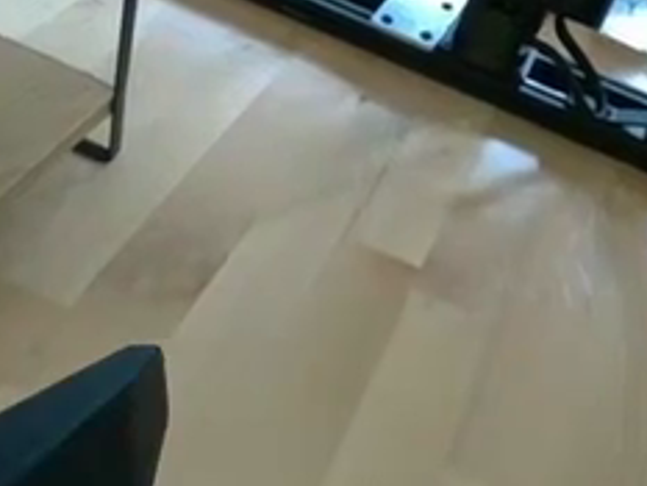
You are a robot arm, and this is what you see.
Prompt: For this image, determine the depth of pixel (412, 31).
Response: Somewhere near 25.2 inches.

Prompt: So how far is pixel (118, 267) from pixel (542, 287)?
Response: My estimate is 9.2 inches.

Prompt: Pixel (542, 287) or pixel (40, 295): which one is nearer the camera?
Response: Going with pixel (40, 295).

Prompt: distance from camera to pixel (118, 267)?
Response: I'd say 17.6 inches.

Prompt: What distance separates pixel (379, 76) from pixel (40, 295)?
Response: About 11.9 inches.

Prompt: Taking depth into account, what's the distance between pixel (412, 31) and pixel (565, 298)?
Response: It comes to 9.4 inches.

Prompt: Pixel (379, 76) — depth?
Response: Looks like 24.8 inches.

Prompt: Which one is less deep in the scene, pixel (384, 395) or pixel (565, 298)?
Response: Pixel (384, 395) is nearer the lens.

